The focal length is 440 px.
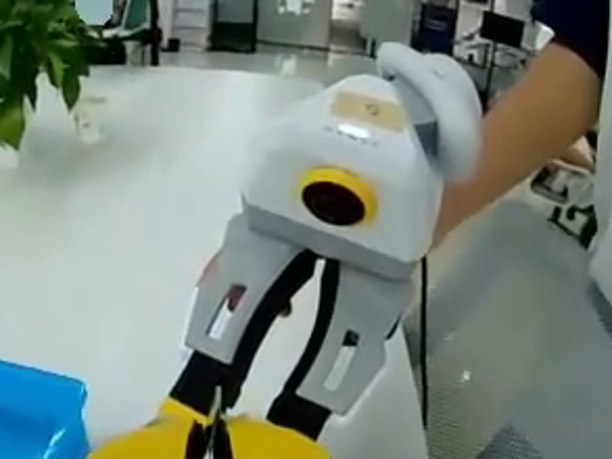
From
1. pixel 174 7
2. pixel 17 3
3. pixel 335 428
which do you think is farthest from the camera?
pixel 174 7

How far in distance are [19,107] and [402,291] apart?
578mm

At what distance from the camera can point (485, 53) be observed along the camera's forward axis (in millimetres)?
4650

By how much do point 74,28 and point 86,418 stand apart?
0.57 meters

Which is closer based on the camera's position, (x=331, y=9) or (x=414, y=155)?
(x=414, y=155)

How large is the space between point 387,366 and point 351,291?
21.9 centimetres

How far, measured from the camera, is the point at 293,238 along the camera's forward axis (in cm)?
18.4

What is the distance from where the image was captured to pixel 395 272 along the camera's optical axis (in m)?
0.18

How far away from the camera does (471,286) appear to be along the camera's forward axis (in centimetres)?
39.2

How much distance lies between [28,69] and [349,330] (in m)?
0.59

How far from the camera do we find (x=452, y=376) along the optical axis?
0.36 meters

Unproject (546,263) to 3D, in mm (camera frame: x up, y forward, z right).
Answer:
(-28, 328, 203)

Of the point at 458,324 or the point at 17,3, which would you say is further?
the point at 17,3

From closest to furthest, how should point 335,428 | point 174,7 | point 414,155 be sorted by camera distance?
point 414,155 → point 335,428 → point 174,7

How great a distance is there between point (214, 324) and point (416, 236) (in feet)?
0.28

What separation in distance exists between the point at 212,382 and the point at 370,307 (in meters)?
0.07

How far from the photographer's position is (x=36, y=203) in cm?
52.2

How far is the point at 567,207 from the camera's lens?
220.3 cm

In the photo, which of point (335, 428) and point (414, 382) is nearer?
point (335, 428)

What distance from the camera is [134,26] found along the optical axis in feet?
5.22

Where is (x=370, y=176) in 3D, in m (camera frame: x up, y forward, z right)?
(0.017, 0.142, 0.021)

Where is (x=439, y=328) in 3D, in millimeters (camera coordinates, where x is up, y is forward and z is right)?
(-93, 404, 131)

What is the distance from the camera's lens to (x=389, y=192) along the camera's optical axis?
0.476 ft
